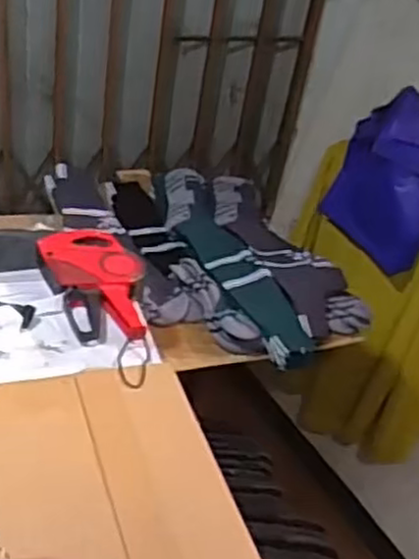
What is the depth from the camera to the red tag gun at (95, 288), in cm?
99.1
